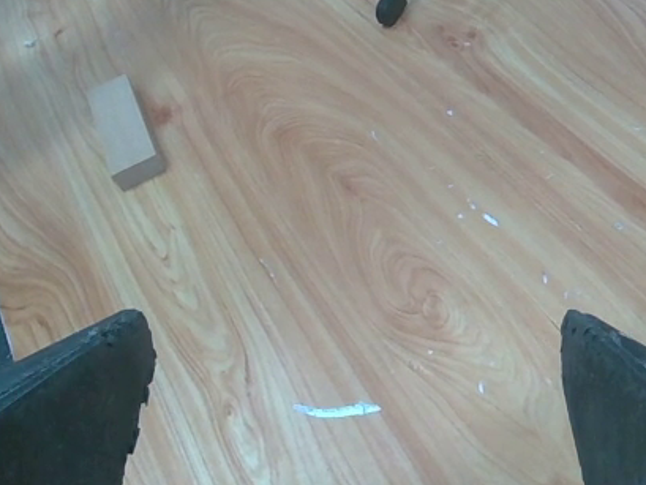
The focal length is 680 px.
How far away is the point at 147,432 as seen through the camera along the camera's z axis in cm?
27.9

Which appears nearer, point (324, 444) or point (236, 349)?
point (324, 444)

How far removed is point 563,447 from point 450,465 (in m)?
0.040

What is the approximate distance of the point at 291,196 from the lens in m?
0.332

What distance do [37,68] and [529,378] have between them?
0.362m

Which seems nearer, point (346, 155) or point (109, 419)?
point (109, 419)

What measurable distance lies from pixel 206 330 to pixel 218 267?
0.106 feet

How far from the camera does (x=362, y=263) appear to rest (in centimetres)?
29.9

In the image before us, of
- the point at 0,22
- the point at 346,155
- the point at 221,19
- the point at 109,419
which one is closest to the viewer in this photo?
the point at 109,419

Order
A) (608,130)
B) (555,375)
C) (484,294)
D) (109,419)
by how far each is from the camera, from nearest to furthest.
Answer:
(109,419)
(555,375)
(484,294)
(608,130)

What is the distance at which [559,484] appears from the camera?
226 millimetres

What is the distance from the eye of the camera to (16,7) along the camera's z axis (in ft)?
1.630

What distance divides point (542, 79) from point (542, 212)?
8.3cm

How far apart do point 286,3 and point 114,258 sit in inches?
7.66

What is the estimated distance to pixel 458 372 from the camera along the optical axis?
0.850 ft

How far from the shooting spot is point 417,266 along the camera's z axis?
0.291 metres

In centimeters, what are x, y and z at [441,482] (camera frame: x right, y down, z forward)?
(4.2, 8.5, 23.7)

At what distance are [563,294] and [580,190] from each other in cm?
5.4

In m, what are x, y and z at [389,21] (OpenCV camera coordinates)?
(0.038, -0.126, 0.384)

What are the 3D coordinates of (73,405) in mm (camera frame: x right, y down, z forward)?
(-41, 27, 115)

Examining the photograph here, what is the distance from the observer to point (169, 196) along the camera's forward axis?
352 millimetres

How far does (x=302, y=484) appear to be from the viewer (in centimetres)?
25.0

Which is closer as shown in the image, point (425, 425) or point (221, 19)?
point (425, 425)
